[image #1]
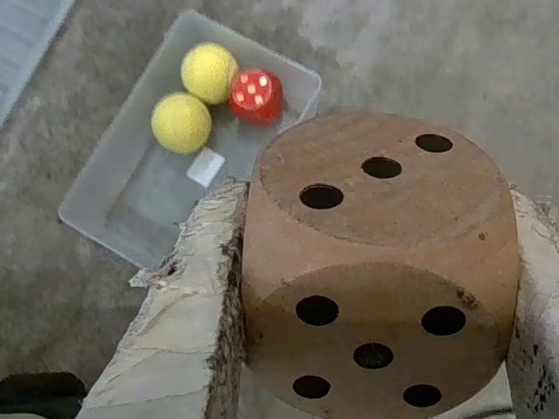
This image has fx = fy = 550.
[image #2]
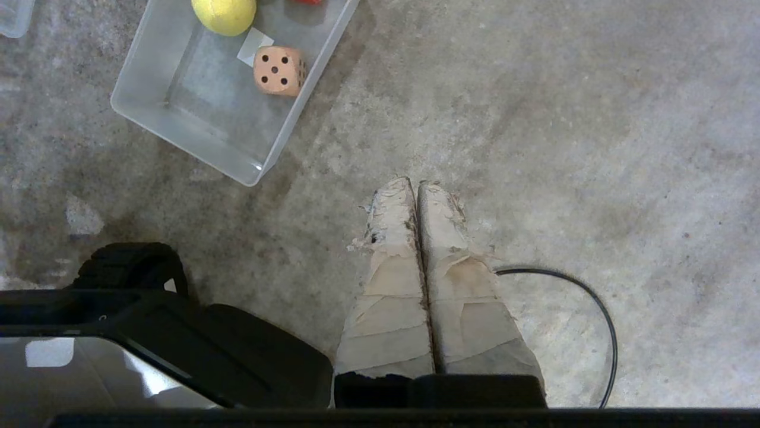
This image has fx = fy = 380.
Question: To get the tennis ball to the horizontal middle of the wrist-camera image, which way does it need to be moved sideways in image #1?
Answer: right

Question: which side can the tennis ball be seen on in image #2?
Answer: left

